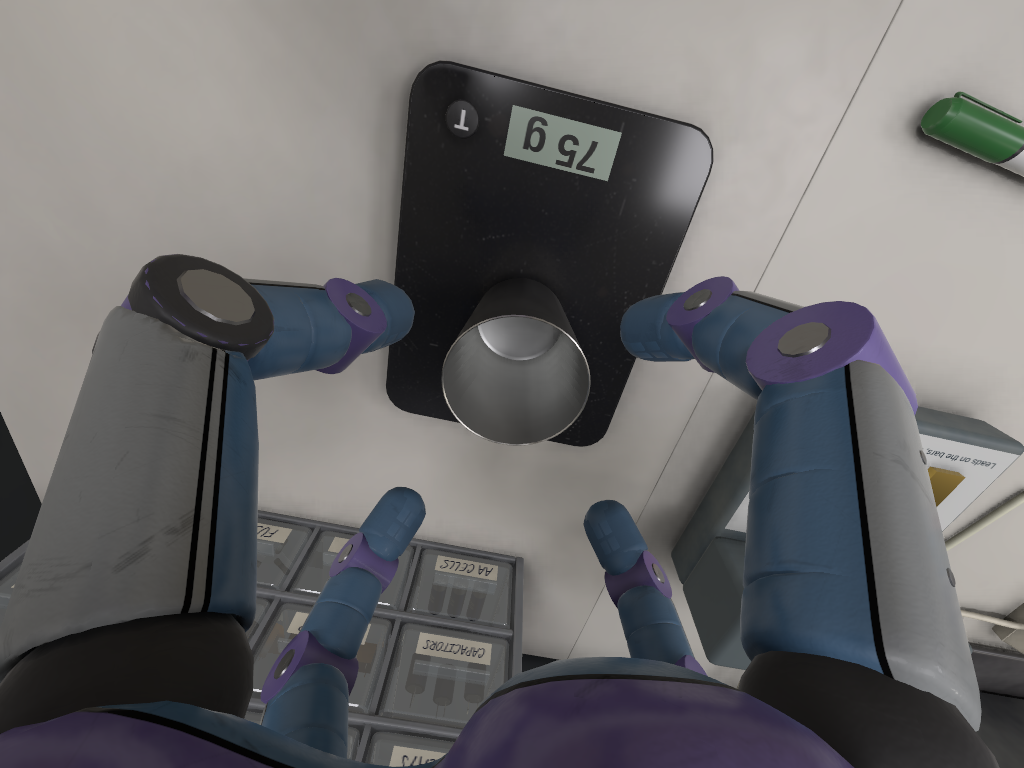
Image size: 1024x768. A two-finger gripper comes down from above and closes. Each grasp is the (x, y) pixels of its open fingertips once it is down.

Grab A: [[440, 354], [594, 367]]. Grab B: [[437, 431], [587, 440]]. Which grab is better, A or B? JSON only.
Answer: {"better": "A", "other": "slips"}

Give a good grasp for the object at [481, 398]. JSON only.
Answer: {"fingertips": [[434, 352], [600, 363]]}

